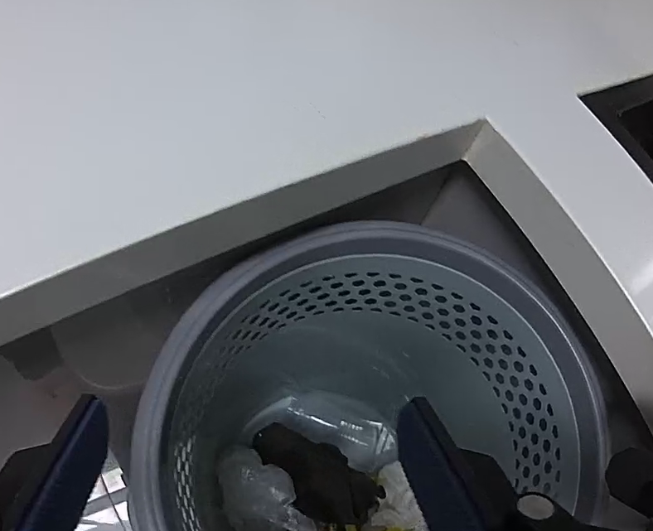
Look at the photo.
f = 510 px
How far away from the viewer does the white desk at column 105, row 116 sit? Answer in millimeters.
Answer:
Approx. 217 millimeters.
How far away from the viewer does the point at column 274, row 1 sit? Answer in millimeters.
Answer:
Approx. 288 millimeters.
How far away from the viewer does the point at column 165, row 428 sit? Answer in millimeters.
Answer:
Approx. 225 millimeters.
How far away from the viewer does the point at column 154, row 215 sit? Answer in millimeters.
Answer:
Approx. 195 millimeters.
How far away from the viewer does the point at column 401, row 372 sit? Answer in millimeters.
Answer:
Approx. 420 millimeters.
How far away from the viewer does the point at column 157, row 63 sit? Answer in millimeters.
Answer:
Approx. 241 millimeters.
